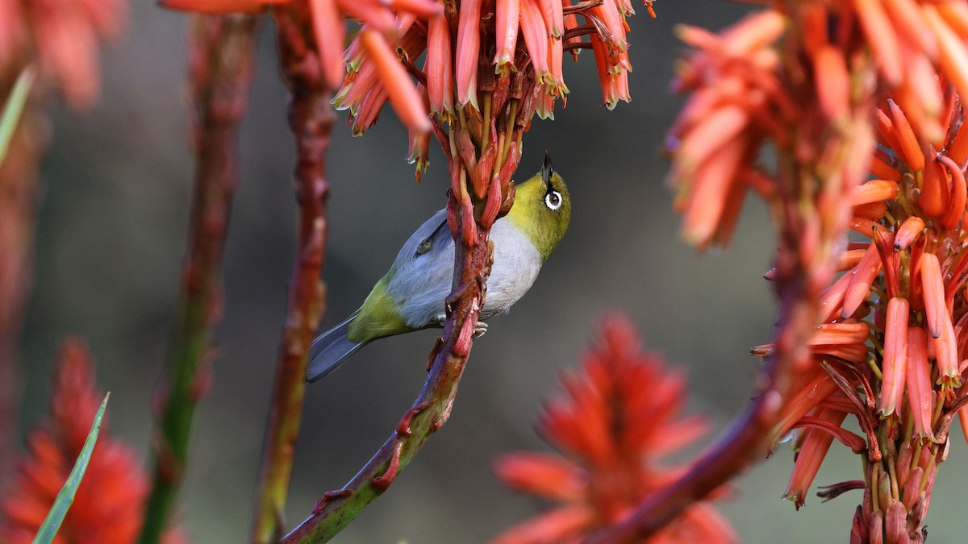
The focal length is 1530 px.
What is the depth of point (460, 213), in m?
0.309
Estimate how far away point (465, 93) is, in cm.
30.7
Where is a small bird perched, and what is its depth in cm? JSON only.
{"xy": [436, 272], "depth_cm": 49.3}
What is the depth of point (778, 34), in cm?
23.8
